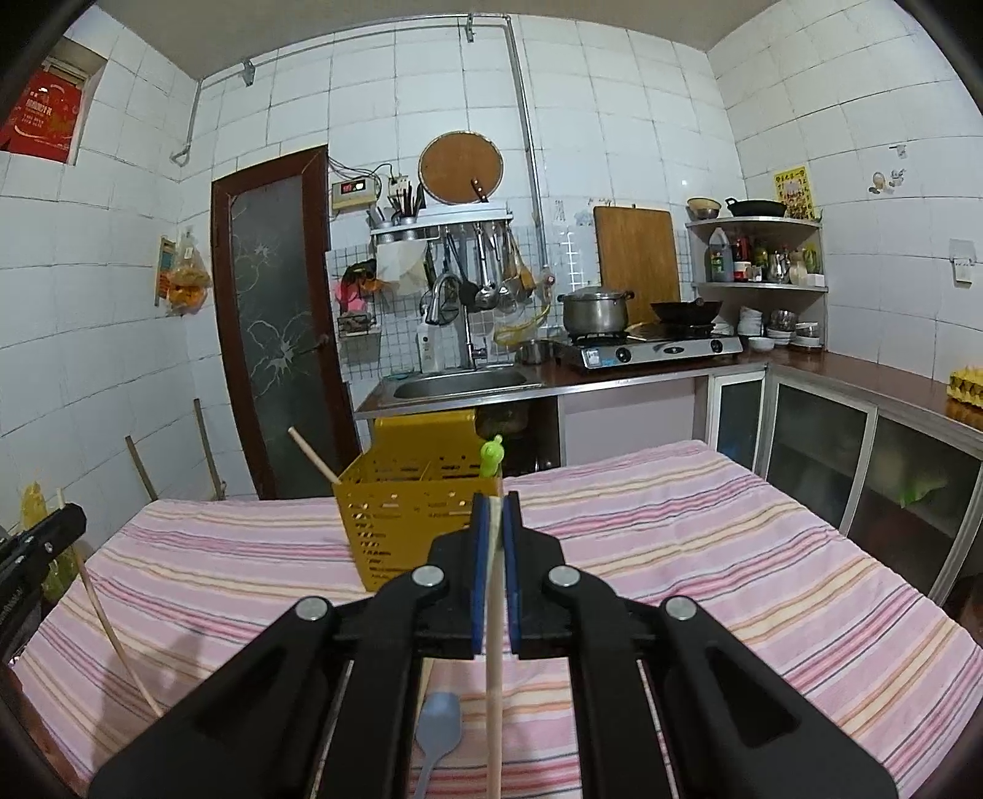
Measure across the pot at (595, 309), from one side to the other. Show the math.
Actual span ≈ 17.3 cm
Edges: (595, 286), (597, 335)
Apparent span = √((597 - 595)² + (335 - 286)²) = 49 px
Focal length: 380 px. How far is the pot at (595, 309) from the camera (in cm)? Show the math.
Depth = focal length × actual span / apparent span = 380 × 17.3 / 49 = 134.2 cm
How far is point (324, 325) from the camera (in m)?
1.544
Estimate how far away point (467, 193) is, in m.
1.459
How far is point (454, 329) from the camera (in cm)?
157.0
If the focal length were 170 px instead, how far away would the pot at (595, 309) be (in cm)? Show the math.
Depth = focal length × actual span / apparent span = 170 × 17.3 / 49 = 60.0 cm
